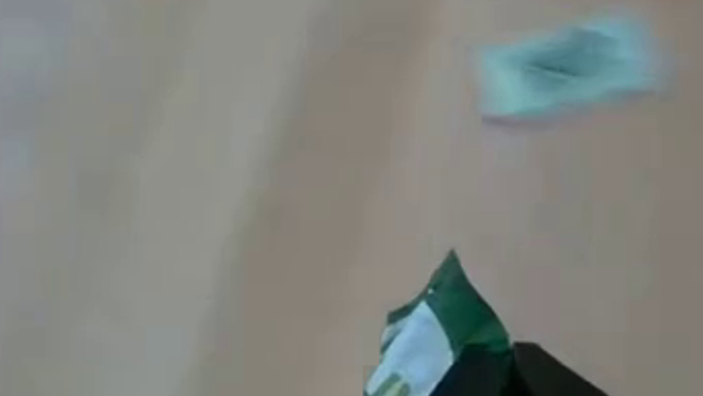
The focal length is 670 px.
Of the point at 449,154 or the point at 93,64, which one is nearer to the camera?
the point at 449,154

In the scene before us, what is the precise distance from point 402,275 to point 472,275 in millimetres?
23

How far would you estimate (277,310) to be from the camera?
0.23 meters

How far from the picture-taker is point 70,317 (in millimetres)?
245

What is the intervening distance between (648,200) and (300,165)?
0.12 metres

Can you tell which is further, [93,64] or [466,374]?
[93,64]

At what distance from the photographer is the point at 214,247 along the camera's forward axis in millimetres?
242

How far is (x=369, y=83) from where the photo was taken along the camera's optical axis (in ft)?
0.83

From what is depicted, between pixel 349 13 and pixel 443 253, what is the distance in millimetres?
105

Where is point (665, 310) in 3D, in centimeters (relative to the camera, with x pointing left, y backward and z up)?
(-9.9, -19.8, -3.5)

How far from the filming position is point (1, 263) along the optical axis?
259 mm

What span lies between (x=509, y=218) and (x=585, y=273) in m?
0.03

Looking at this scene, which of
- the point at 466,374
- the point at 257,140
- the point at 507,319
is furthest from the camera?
the point at 257,140

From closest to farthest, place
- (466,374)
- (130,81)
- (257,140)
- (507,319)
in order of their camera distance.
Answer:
(466,374), (507,319), (257,140), (130,81)

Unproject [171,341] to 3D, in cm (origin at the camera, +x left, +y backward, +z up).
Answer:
(6.1, -23.2, -4.9)

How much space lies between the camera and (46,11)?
0.30 meters

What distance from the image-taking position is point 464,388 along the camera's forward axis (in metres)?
0.08

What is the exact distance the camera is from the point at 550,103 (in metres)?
0.23

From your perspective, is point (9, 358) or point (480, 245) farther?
point (9, 358)

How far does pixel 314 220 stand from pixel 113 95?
3.98 inches

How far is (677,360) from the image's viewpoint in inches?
7.54

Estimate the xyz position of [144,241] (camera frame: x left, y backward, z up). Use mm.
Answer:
(74, -249, -16)

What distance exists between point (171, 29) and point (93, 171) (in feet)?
0.21
